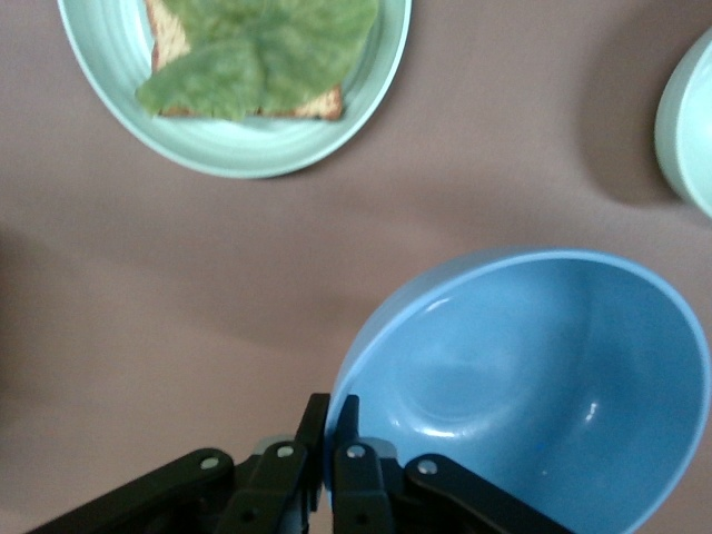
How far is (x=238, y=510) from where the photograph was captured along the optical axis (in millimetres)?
87

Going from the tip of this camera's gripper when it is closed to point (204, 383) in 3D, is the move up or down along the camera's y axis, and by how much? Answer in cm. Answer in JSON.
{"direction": "down", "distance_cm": 2.9}

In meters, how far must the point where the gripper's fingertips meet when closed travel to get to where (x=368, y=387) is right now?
0.023

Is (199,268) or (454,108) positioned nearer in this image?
(454,108)

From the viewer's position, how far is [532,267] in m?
0.150

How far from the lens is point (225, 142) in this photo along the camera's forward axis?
28.3cm

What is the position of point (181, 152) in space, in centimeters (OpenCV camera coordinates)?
(-11.2, -7.5, 27.1)

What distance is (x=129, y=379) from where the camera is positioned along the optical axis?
351mm

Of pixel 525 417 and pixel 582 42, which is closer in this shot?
pixel 525 417

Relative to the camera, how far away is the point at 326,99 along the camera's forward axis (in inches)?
10.10

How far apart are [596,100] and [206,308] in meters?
0.309

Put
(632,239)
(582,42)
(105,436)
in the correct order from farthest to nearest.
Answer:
1. (105,436)
2. (632,239)
3. (582,42)

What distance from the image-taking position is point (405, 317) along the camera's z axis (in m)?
0.117

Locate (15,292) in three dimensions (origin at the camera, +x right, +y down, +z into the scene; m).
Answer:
(-0.265, 0.016, 0.328)

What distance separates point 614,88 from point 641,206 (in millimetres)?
82

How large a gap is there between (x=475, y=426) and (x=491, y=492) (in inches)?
3.37

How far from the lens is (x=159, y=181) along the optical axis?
0.985 feet

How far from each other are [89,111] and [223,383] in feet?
0.719

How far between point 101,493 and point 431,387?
1.220ft

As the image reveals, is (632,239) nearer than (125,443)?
Yes

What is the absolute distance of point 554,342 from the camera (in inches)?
6.55

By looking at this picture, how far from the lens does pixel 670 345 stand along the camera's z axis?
0.135m

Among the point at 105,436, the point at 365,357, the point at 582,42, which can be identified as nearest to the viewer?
the point at 365,357

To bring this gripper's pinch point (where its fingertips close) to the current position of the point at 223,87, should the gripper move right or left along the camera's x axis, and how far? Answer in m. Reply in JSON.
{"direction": "left", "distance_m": 0.066}

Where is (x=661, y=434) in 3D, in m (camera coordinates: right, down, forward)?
(0.100, 0.054, 0.142)

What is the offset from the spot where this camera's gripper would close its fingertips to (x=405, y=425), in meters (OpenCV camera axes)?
(0.030, 0.003, 0.018)

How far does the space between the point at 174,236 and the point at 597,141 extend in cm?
30.1
